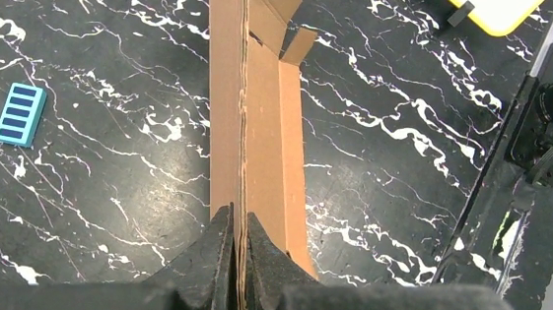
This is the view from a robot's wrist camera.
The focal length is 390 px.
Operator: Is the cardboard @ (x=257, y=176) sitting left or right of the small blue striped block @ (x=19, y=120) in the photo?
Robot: right
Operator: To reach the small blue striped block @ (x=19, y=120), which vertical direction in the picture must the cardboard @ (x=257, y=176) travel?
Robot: up
